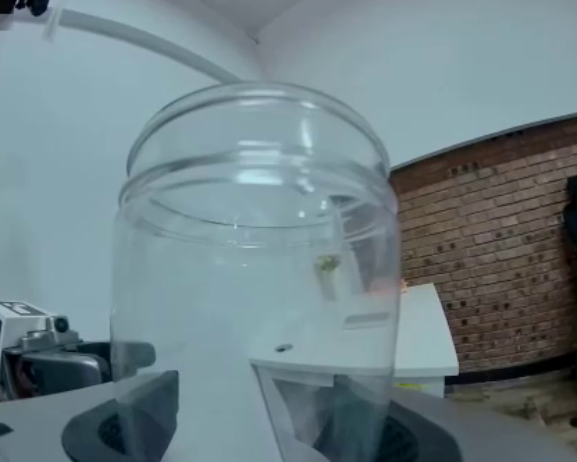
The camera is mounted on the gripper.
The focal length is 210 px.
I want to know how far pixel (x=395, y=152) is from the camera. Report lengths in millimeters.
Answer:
Maybe 1131 mm.
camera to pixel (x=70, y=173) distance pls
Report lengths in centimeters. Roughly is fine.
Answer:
Somewhere near 36 cm.
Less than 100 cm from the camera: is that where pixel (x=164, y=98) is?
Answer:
Yep
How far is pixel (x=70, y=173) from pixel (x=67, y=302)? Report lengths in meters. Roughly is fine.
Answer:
The distance is about 0.32 m.
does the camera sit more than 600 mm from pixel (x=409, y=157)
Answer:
Yep
